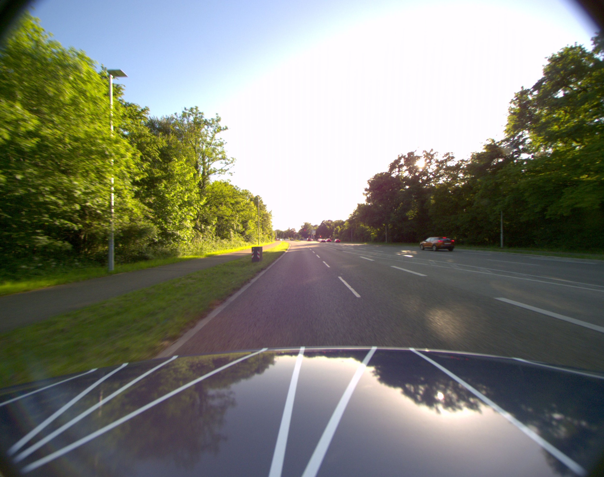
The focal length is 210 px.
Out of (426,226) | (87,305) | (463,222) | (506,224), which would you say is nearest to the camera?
(87,305)

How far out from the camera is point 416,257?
16.5 meters

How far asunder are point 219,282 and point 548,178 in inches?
942

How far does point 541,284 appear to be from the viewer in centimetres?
699

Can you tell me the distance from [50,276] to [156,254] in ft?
18.1

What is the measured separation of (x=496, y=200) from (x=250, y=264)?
27744mm

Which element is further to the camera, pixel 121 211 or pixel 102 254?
pixel 102 254

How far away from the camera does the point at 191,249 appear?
17267 mm

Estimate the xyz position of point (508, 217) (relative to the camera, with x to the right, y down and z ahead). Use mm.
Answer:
(22396, -2556, 23162)

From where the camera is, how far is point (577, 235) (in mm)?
17226

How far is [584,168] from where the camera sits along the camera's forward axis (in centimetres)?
1469

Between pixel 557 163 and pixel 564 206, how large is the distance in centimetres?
473

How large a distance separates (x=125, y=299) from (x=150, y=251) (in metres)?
8.56

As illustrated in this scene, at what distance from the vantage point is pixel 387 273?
978 centimetres

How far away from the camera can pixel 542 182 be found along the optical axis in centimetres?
1609

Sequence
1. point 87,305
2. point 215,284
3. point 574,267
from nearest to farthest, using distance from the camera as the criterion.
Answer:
1. point 87,305
2. point 215,284
3. point 574,267

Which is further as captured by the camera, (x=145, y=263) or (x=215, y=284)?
(x=145, y=263)

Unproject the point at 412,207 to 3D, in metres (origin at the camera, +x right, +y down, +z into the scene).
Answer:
(19.22, -5.77, 37.21)

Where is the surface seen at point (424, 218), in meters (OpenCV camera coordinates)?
(23.82, -4.46, 41.66)

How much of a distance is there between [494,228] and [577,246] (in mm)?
9985

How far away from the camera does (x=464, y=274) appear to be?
9145 millimetres

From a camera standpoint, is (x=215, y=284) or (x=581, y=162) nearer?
(x=215, y=284)

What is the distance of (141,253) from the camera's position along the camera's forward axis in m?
12.4
